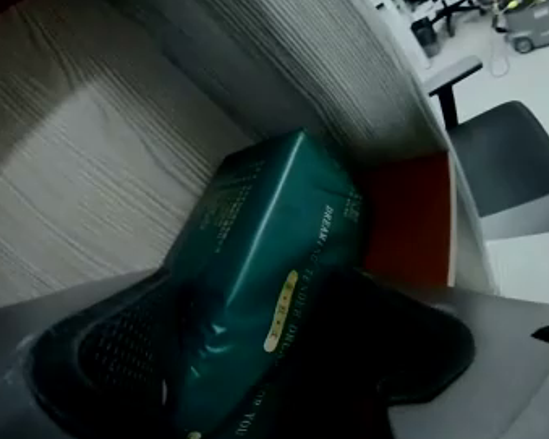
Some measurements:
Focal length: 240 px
The range from the camera to the point at (311, 175) is 12 centimeters.
The range from the camera to the point at (26, 146) is 9 centimeters.
The range from the camera to the point at (308, 36) is 10 centimeters.
The range from the camera to the point at (295, 117) is 15 centimeters.
The range from the camera to the point at (46, 81) is 9 centimeters.
The range from the camera to the point at (446, 172) is 13 centimeters.
The segment joining the point at (26, 146) and the point at (311, 175) has a length of 16 centimeters.
